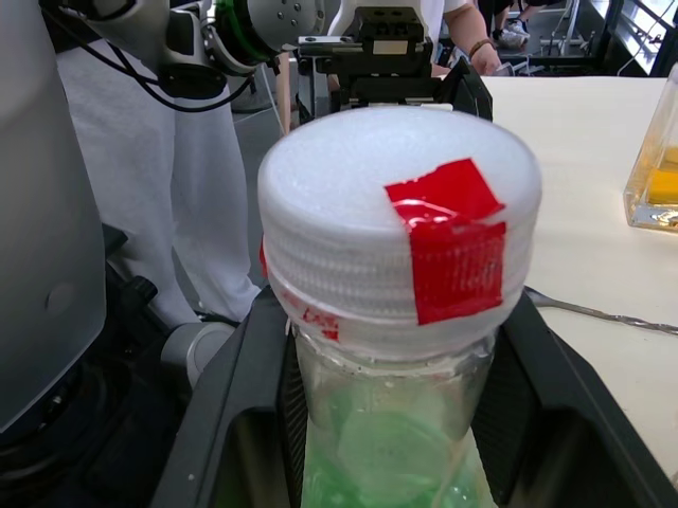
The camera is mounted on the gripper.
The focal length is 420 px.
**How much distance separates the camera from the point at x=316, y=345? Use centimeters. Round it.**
6 centimeters.

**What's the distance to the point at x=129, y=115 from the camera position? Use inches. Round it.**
25 inches from the camera.

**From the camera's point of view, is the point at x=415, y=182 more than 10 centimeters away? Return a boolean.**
False

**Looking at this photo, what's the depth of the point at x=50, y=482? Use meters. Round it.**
Its depth is about 0.32 meters.

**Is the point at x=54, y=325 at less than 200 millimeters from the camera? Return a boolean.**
False

